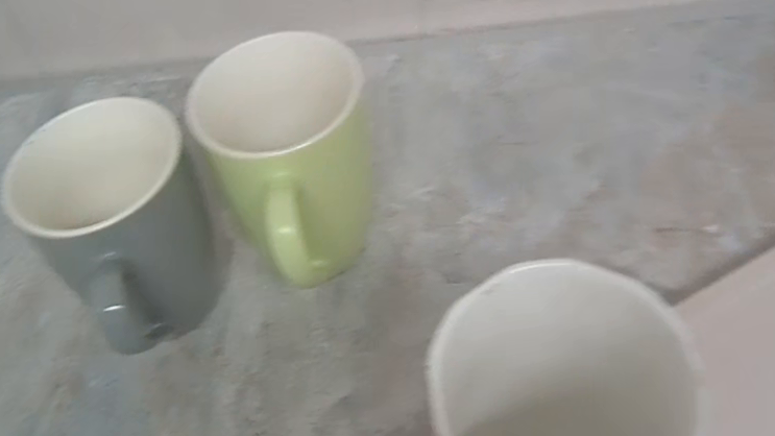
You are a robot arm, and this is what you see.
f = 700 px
### Coming at the grey mug at column 103, row 186 from the side opposite the cream ceramic mug at column 562, row 356: is that the right or left in the camera image?
Left.

### If the image's left-right axis were kept as is, which side of the grey mug at column 103, row 186 would the green ceramic mug at column 276, row 117 be on: right or left?
Right.

### Would the cream ceramic mug at column 562, row 356 appear on the left or right if this photo were shown mirrored?
Left.

